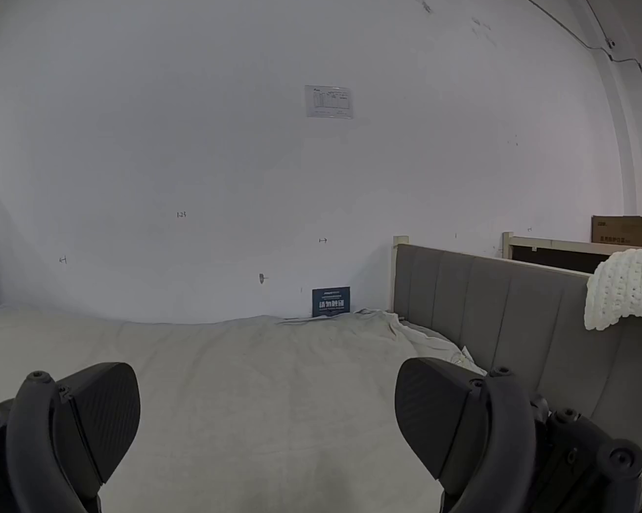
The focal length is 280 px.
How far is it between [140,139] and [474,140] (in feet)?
5.761

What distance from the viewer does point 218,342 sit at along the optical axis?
0.898 m

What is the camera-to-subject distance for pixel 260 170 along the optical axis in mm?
1128

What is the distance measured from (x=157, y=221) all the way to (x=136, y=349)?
21.87 inches

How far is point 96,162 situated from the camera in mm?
925

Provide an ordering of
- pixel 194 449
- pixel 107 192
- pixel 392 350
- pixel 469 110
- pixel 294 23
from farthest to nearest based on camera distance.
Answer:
1. pixel 469 110
2. pixel 294 23
3. pixel 107 192
4. pixel 392 350
5. pixel 194 449

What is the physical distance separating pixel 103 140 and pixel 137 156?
21.1 cm

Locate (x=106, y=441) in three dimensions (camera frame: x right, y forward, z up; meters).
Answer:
(-0.063, 0.057, -0.062)

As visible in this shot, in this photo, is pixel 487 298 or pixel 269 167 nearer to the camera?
pixel 487 298

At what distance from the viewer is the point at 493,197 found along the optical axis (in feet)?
4.804

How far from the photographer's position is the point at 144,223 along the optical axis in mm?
1028

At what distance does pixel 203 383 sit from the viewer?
0.638 metres

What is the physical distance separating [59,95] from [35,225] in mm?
699

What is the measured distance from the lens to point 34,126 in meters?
0.778

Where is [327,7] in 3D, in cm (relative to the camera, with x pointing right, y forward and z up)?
(10.2, 109.0, 131.0)

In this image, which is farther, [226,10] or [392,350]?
[226,10]

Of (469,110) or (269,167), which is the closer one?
(269,167)

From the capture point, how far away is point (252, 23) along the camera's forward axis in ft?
3.322

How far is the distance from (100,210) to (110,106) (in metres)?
0.502

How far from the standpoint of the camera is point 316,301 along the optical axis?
1.259 m

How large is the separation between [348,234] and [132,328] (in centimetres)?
101.8

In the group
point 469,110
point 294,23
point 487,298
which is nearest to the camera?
point 487,298

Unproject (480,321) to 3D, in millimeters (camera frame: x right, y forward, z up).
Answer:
(443, 687, -181)
